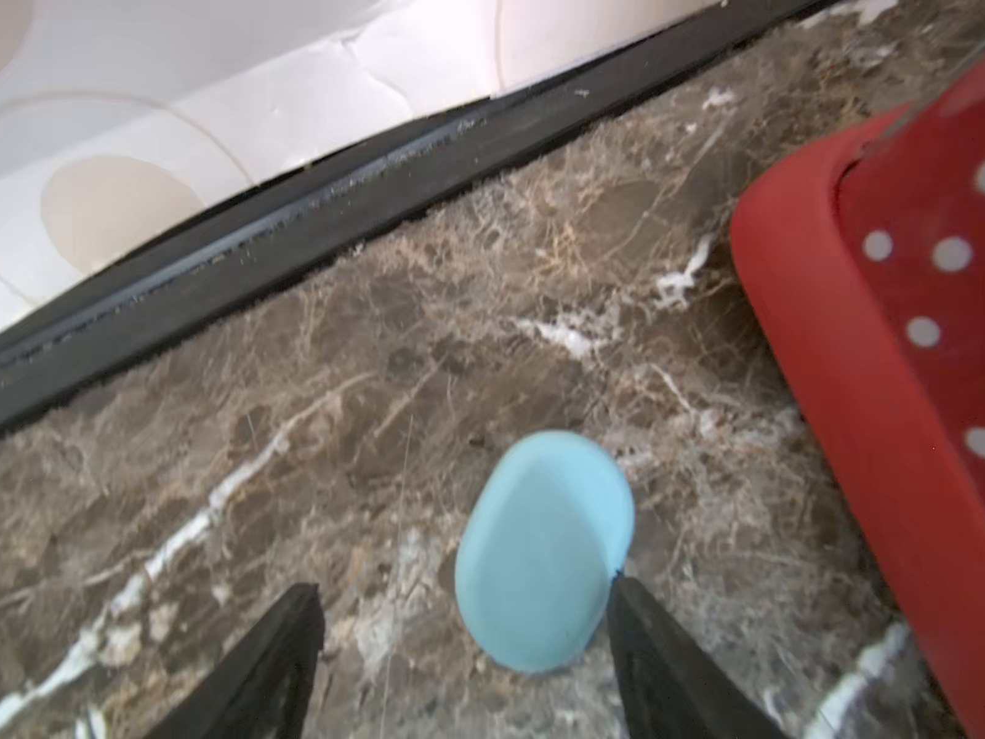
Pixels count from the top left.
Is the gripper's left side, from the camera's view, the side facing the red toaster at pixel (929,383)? No
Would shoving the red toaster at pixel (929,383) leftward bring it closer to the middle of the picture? Yes
